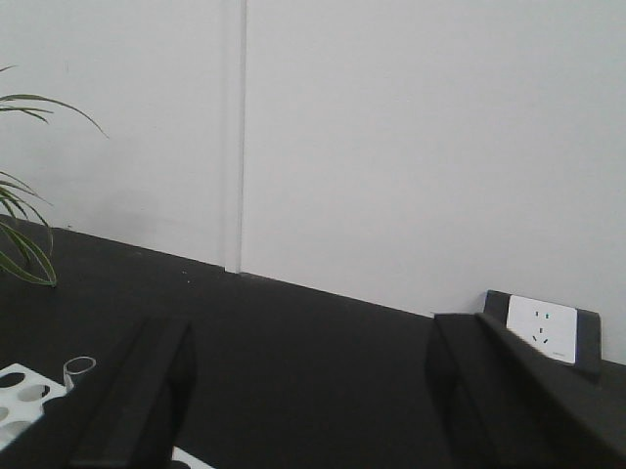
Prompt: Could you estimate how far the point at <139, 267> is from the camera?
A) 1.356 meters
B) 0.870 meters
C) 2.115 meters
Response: B

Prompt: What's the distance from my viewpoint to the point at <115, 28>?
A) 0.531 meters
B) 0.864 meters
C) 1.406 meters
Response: B

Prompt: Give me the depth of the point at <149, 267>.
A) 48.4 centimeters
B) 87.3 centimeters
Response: B

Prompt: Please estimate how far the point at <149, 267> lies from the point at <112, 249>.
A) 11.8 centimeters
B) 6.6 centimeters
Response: A

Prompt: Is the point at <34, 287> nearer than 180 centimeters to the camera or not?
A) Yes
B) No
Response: A

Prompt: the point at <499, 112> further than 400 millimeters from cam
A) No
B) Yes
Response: B

